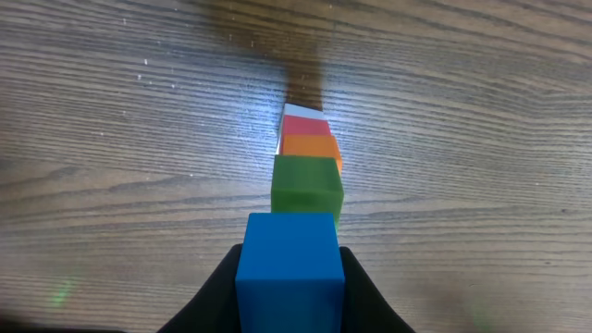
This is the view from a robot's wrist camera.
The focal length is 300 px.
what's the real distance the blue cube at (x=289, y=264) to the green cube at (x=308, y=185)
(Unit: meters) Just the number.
0.036

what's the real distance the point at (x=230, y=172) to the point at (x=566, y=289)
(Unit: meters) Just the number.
0.344

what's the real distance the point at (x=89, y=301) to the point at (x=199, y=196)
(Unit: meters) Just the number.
0.173

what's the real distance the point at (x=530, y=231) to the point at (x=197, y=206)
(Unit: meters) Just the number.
0.279

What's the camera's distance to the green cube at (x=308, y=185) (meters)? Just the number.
0.108

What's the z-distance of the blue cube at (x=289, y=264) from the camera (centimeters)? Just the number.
7.7

